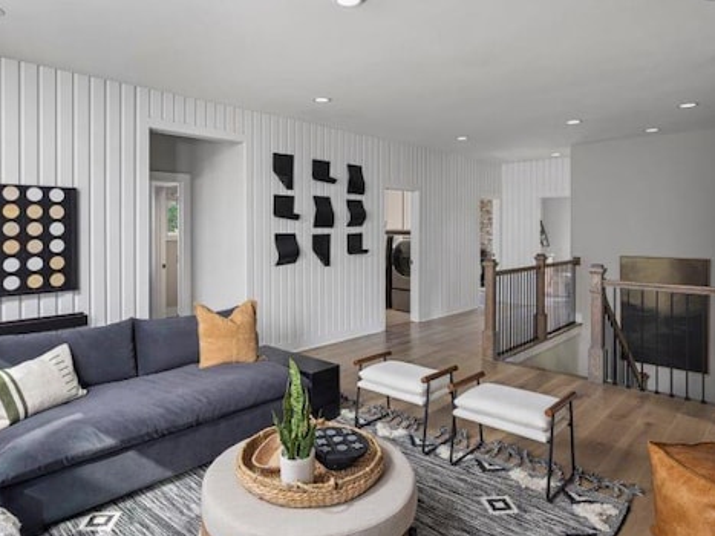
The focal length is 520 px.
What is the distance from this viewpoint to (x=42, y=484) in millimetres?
2378

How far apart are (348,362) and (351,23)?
3.41 m

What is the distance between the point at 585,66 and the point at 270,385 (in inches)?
129

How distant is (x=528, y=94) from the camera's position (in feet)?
15.8

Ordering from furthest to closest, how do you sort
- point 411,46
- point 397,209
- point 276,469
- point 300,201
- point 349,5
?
point 397,209
point 300,201
point 411,46
point 349,5
point 276,469

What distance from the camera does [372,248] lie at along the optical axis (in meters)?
6.97

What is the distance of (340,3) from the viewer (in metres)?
2.92

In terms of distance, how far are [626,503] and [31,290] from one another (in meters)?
4.15

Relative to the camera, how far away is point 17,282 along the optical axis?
380 cm

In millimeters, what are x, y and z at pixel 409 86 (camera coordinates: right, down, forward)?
(439, -1539, 4543)

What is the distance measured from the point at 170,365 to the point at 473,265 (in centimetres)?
641

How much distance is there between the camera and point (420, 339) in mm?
6723

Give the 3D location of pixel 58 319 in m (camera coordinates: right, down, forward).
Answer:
(-2.33, 0.40, 4.00)

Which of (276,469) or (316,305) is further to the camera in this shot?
(316,305)

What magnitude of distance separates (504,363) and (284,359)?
263 centimetres

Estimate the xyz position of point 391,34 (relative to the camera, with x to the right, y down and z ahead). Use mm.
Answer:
(209, -1468, 3376)

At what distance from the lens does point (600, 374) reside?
4845mm

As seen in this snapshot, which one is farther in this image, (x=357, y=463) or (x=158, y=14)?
(x=158, y=14)

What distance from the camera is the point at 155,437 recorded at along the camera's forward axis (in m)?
2.80

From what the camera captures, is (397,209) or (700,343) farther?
(397,209)

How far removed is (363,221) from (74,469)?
15.5ft

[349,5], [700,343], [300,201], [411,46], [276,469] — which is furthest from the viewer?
[700,343]

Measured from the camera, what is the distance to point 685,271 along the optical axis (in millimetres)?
6880
